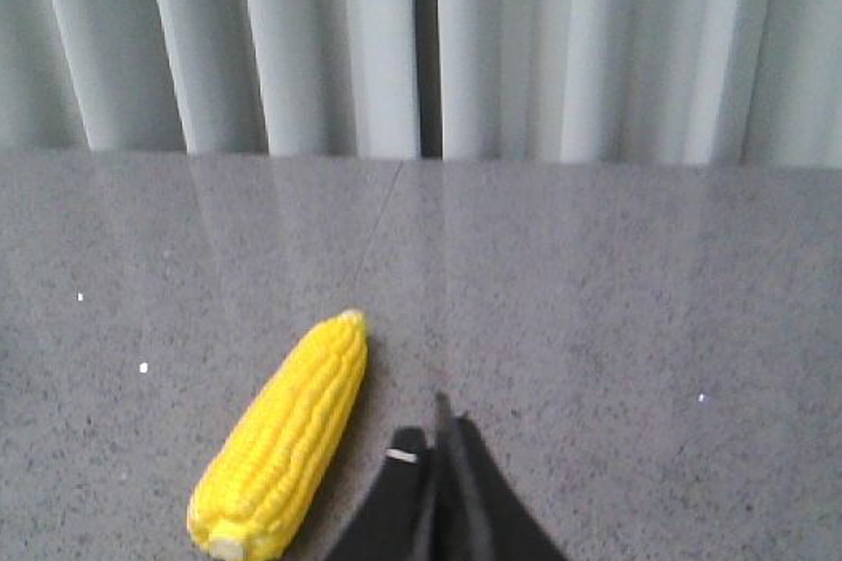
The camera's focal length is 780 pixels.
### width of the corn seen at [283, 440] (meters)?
roughly 0.050 meters

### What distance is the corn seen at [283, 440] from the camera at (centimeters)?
roughly 36.9 centimeters

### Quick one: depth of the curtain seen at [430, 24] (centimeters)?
roughly 72.7 centimeters

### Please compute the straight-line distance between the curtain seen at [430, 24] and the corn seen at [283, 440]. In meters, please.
roughly 0.476 meters

